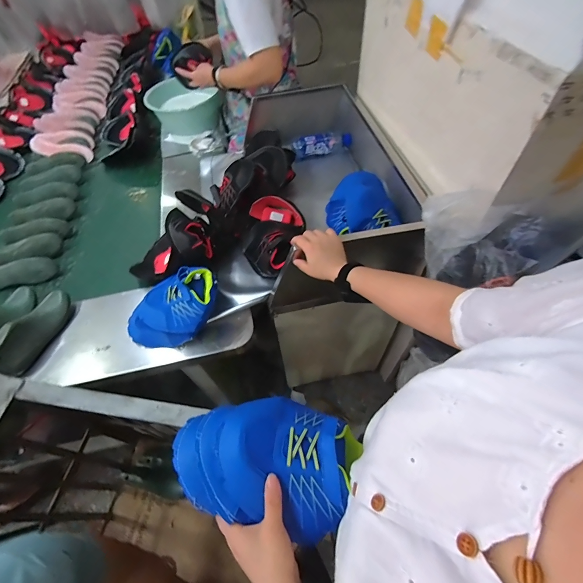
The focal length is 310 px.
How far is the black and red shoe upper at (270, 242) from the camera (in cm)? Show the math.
Endpoints: (292, 202), (253, 269)
True span ≈ 21.2 cm
Apparent span = √((292 − 253)² + (269 − 202)²) = 78 px
Distance from the camera = focal length × true span / apparent span = 310 × 21.2 / 78 = 84.3 cm
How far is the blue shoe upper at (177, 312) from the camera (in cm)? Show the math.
Endpoints: (208, 268), (145, 347)
True span ≈ 24.2 cm
Apparent span = √((208 − 145)² + (347 − 268)²) = 101 px
Distance from the camera = focal length × true span / apparent span = 310 × 24.2 / 101 = 74.3 cm
